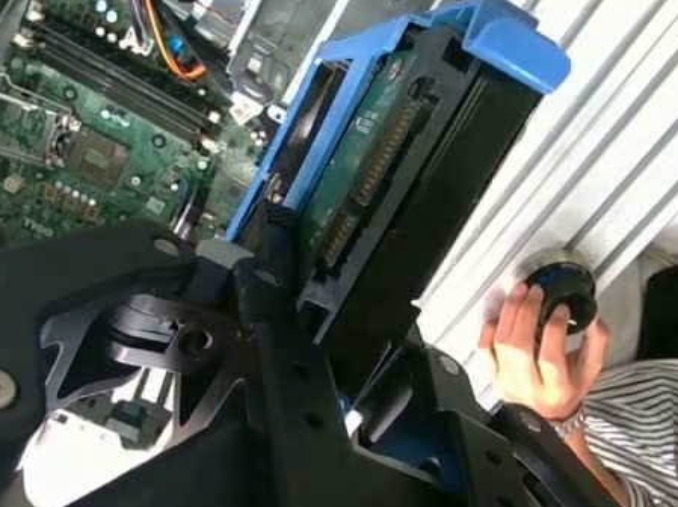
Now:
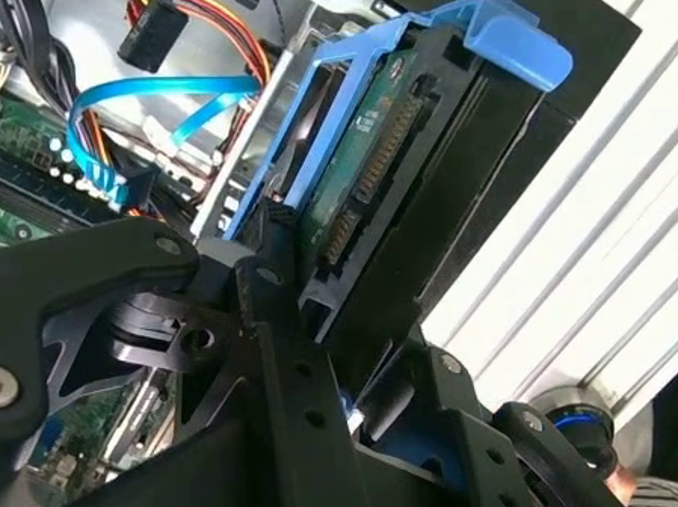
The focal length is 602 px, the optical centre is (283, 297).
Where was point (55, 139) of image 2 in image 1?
[101, 1]
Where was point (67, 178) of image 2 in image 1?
[111, 37]
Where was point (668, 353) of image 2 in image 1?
[647, 217]
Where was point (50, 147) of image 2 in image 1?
[96, 8]
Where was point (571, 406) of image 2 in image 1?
[557, 264]
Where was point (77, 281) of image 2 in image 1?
on the gripper
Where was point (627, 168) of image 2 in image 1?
[613, 34]
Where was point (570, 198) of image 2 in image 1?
hidden
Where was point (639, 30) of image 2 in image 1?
out of view
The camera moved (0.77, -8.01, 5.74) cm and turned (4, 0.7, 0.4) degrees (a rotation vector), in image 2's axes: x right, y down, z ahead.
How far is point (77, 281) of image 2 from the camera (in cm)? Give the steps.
Same point in image 1: it moves with the camera, so can't triangulate
Estimated depth ≈ 9.0 cm
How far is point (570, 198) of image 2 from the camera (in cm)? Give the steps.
Same point in image 1: hidden, so can't triangulate
Estimated depth ≈ 41.2 cm
